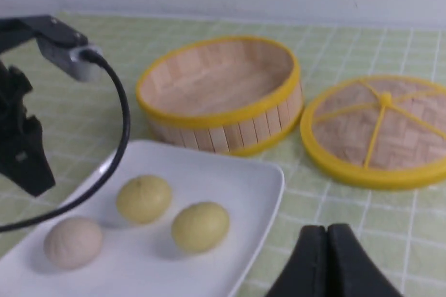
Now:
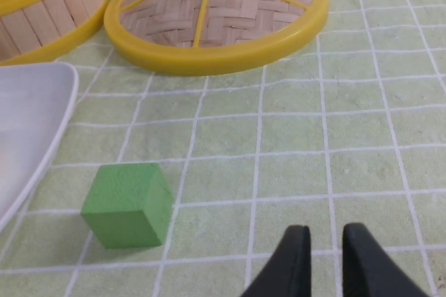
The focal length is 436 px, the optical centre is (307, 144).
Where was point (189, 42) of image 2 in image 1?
[361, 161]
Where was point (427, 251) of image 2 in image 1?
out of view
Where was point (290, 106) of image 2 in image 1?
[434, 235]
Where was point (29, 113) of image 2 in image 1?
[247, 199]
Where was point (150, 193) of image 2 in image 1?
hidden
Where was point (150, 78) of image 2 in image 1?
[329, 184]
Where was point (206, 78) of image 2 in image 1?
[369, 192]
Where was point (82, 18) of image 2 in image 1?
[285, 122]
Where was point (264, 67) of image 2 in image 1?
[415, 192]
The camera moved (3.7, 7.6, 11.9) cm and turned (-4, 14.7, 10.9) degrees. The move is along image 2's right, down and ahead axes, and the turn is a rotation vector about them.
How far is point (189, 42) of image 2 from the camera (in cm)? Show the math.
Match in image 1: (361, 161)
Lens distortion: small
With the camera's turn undone = (361, 161) rotated by (4, -14.7, -10.9) degrees = (248, 131)
Parallax in y = 131 - 42 = 89 px
Pixels from centre = 131 - 144 = -13 px
Depth = (focal length * move down - pixels from centre * move ahead) / parallax = (436 * 7.6 - (-13) * 11.9) / 89 = (3313.6 - (-154.7)) / 89 = 3468.3 / 89 = 39.0 cm
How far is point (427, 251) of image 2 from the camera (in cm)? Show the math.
Match in image 1: out of view, so can't triangulate
Depth ~ 24.7 cm
